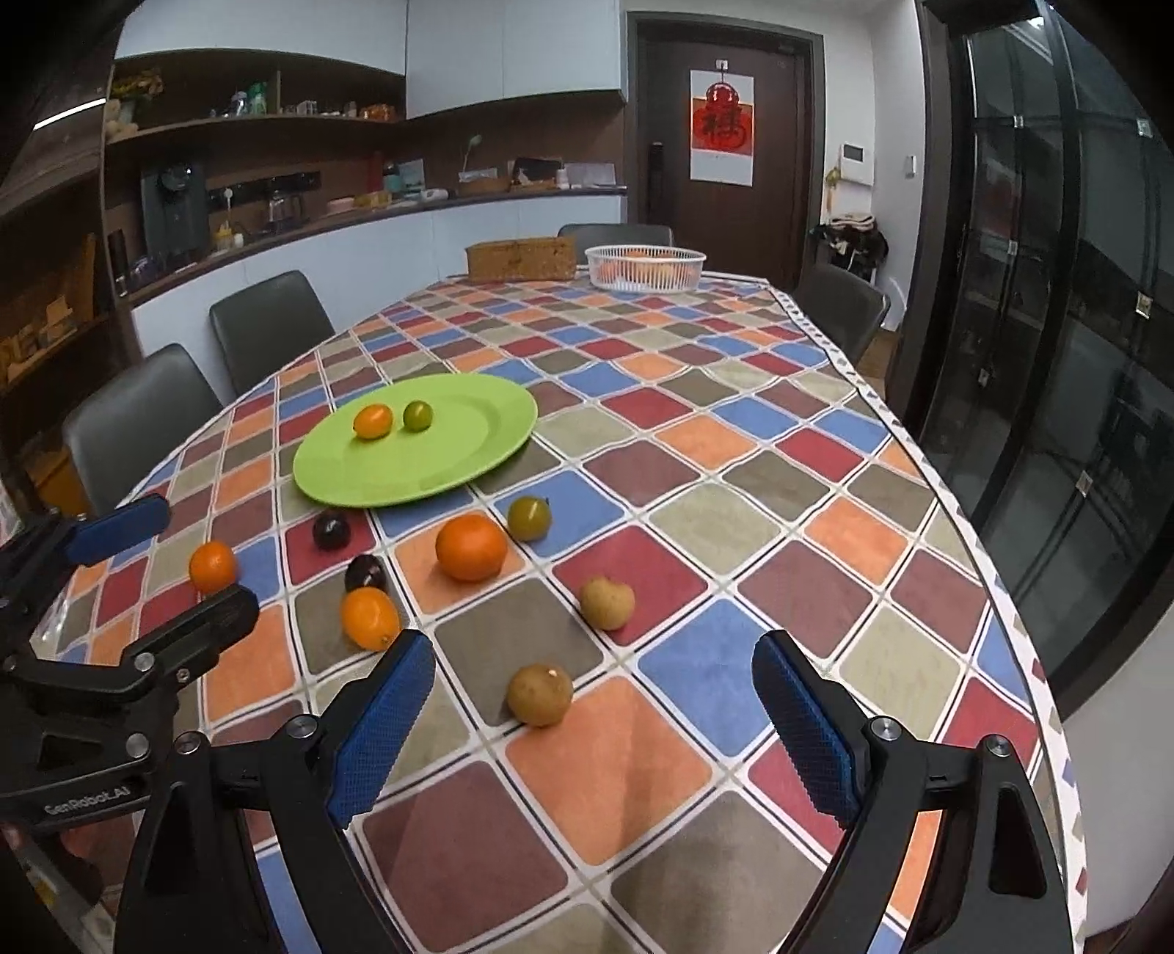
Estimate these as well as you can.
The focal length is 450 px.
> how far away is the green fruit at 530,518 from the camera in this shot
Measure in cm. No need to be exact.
27 cm.
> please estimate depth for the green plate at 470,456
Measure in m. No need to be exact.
0.34 m.
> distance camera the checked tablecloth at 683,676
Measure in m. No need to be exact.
0.20 m.
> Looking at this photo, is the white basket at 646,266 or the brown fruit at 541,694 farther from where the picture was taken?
The white basket.
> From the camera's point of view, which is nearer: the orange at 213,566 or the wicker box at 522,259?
The orange.
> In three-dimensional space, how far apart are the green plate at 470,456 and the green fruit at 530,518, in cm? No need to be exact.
10 cm.
